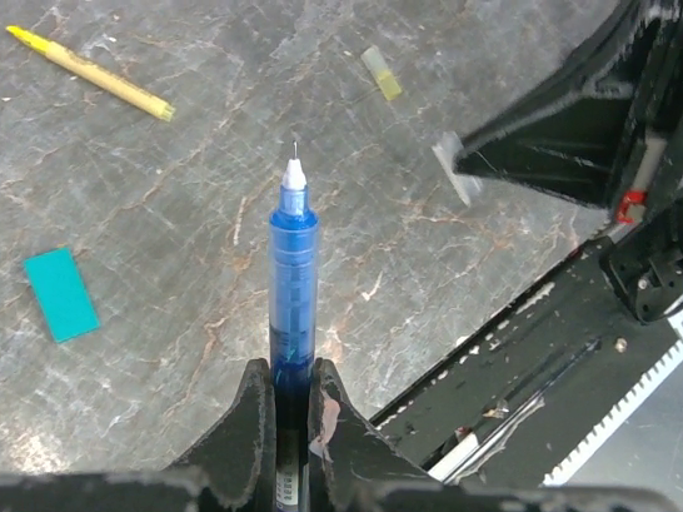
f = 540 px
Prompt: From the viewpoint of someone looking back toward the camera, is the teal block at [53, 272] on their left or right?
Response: Right

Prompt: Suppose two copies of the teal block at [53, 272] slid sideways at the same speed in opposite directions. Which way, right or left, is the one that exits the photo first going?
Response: Left

